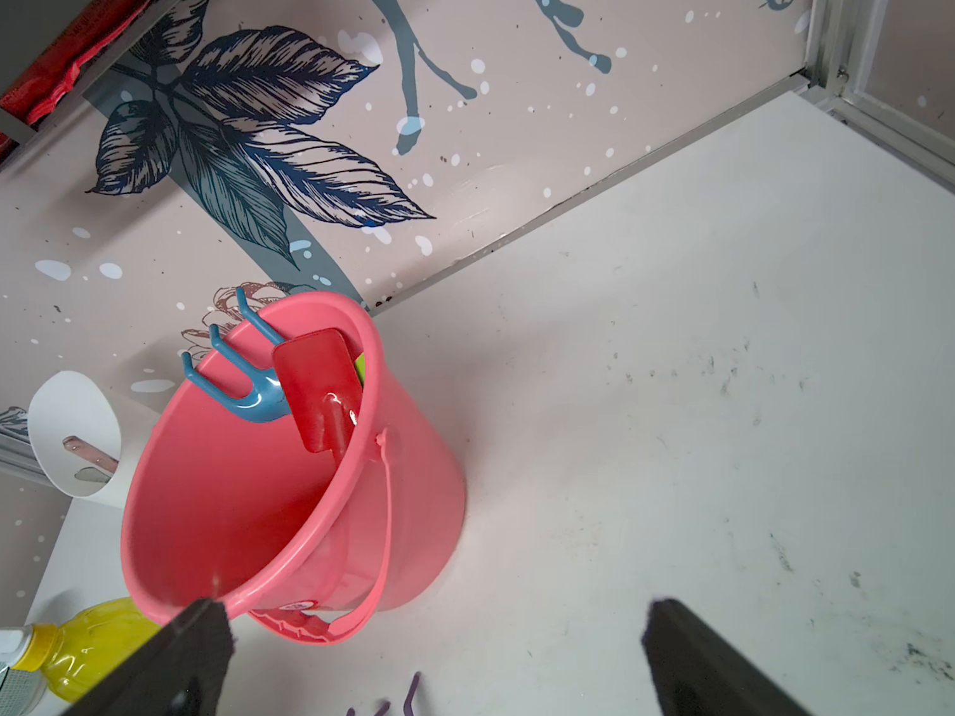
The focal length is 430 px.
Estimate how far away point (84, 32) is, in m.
0.247
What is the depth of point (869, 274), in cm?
31.4
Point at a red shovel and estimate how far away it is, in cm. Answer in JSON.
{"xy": [315, 368], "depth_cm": 34.0}
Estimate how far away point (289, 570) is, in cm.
20.5
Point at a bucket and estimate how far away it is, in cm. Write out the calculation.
Pixel: (209, 505)
Edges: (218, 402), (356, 631)
Apparent span = sqrt((356 - 218)^2 + (631 - 402)^2) = 267 px
True span: about 20.2 cm
Distance from the camera = focal length * true span / apparent span = 430 * 20.2 / 267 = 32.5 cm
